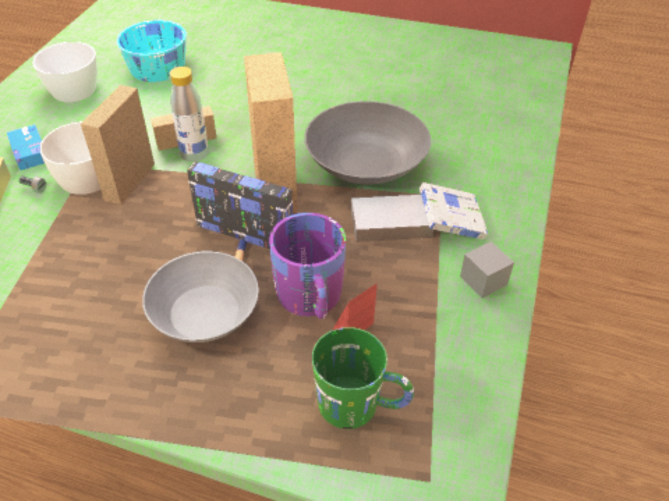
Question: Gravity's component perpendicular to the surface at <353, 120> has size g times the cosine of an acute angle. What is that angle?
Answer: 49°

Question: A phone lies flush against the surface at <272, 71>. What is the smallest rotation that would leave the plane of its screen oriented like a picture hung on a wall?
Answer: 90°

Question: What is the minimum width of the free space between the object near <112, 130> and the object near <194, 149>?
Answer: 42 millimeters

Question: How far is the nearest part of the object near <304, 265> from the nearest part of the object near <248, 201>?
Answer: 24 millimeters

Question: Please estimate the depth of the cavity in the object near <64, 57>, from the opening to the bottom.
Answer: 62 millimeters

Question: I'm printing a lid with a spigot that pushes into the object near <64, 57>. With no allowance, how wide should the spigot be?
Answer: 101 millimeters

